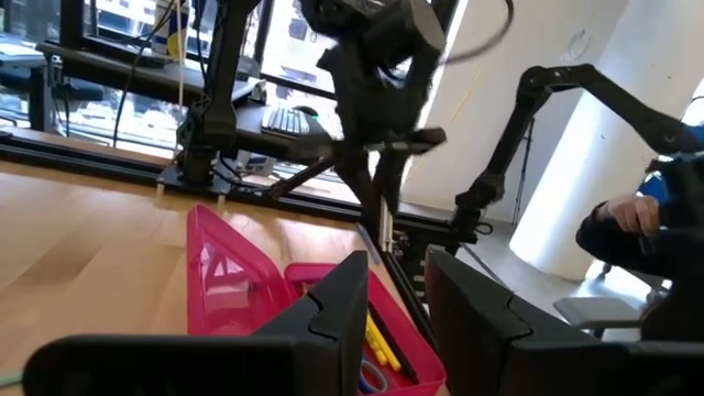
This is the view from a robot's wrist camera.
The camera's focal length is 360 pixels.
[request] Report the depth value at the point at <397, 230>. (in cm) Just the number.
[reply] 82.1
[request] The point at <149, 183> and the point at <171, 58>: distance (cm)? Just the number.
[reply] 61.6
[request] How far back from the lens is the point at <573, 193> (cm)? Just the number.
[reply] 304.8
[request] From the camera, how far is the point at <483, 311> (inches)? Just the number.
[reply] 2.6
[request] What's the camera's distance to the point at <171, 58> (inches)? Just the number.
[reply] 42.9
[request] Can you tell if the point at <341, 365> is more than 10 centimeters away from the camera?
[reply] no
